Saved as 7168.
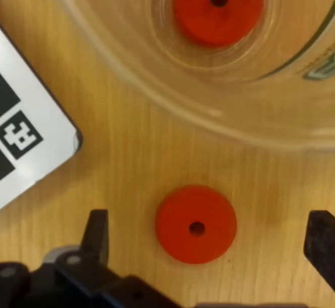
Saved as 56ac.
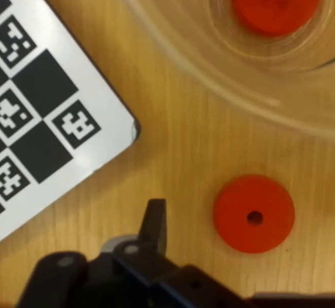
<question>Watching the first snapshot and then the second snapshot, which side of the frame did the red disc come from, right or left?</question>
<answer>Left</answer>
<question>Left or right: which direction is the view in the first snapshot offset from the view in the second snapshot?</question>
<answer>Right</answer>
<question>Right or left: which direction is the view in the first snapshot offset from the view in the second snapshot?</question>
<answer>Right</answer>
